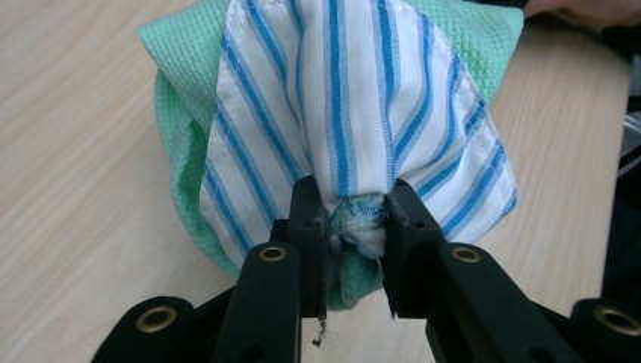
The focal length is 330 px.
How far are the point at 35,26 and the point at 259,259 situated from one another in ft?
0.825

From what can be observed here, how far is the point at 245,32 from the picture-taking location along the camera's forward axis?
0.095 metres

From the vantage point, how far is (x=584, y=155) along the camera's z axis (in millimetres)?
239

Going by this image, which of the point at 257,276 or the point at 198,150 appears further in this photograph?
the point at 198,150

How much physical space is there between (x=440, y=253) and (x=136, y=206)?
0.547ft

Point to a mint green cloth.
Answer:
(182,68)

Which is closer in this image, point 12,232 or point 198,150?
point 198,150

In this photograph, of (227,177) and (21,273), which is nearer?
(227,177)

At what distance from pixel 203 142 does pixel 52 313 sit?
11.7cm

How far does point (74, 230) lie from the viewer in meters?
0.170

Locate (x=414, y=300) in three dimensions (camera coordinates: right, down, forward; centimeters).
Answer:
(2.3, 2.9, 8.0)

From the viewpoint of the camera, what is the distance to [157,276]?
168 millimetres

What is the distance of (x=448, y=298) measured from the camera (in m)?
0.065

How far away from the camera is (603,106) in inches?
10.19

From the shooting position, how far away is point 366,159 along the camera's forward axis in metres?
0.084

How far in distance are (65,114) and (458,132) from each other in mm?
216

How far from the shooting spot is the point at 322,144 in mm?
84

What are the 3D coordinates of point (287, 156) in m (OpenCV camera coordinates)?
(-0.010, -0.008, 0.104)
